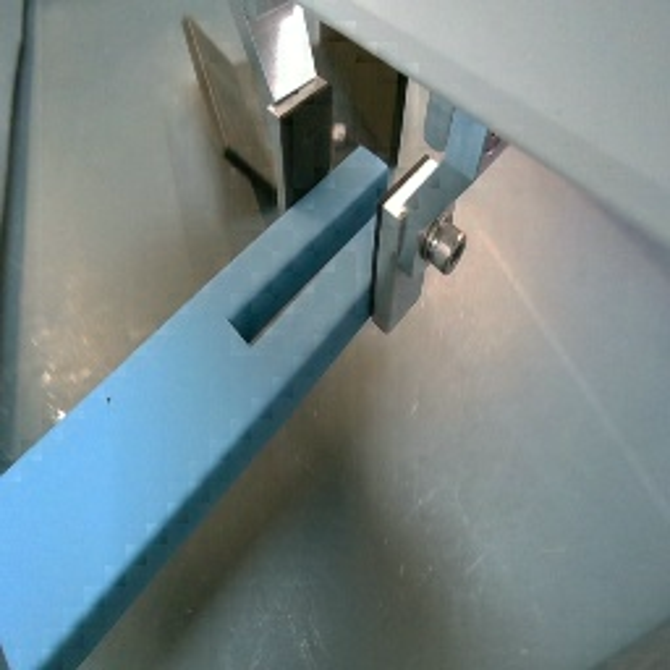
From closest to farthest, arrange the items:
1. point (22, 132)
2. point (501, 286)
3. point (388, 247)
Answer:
point (388, 247)
point (501, 286)
point (22, 132)

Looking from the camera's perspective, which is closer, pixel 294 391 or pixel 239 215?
pixel 294 391

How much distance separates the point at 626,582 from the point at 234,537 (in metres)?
0.15

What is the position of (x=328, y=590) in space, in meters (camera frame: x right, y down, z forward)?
(0.000, 0.069, 0.147)

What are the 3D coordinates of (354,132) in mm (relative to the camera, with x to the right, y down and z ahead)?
(18, -98, 262)

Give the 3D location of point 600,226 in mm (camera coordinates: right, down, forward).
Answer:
(158, -47, 233)

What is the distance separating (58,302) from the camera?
208 millimetres

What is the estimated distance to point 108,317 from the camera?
0.20 metres

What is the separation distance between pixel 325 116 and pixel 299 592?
0.423 feet

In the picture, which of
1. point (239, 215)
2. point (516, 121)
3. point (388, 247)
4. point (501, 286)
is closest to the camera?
point (516, 121)

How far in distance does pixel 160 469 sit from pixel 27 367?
0.422 feet

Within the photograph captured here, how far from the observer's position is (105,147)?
267 millimetres

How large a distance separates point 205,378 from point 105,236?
15.0 centimetres

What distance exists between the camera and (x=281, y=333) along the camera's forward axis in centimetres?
12.7

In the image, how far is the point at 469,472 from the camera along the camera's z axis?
0.17m

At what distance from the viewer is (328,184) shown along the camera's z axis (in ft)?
0.51

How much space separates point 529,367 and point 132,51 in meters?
0.34

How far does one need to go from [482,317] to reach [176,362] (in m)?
0.15

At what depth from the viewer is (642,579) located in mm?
149

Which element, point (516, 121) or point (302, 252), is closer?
point (516, 121)

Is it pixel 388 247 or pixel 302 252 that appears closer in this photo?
pixel 388 247

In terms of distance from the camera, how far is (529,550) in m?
0.15

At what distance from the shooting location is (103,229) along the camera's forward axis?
0.762 feet
